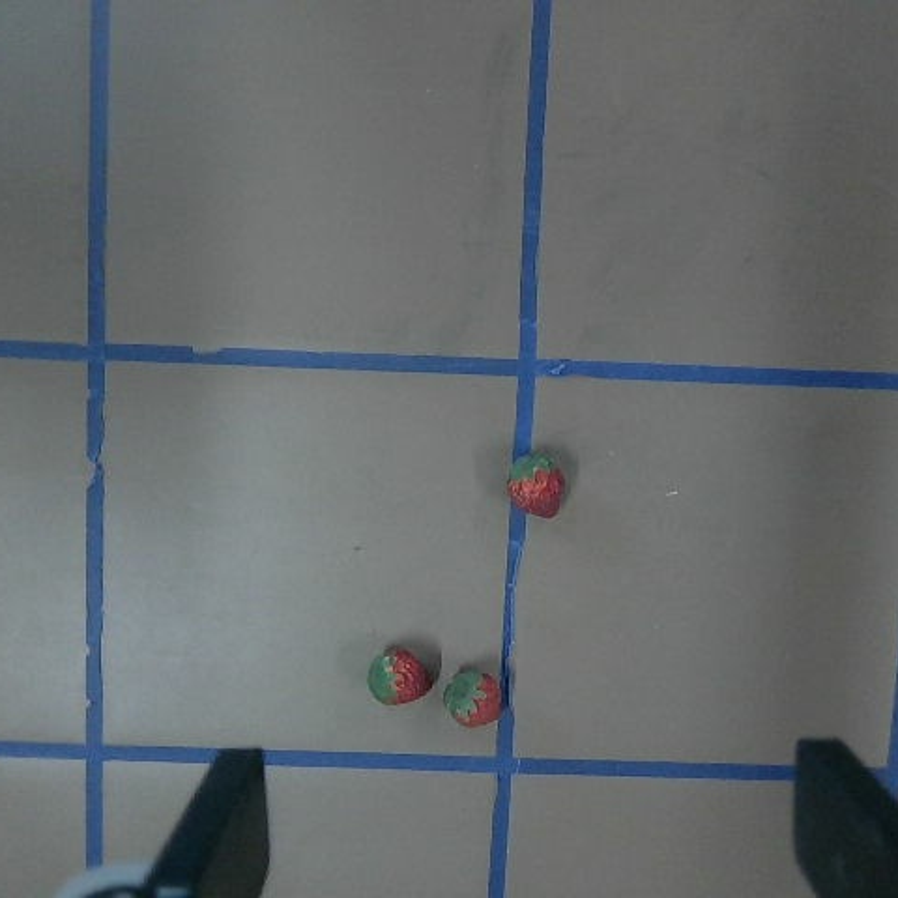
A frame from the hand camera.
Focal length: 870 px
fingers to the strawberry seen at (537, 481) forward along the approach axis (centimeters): 31.5
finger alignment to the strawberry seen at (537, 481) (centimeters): right 2.7, up 0.9
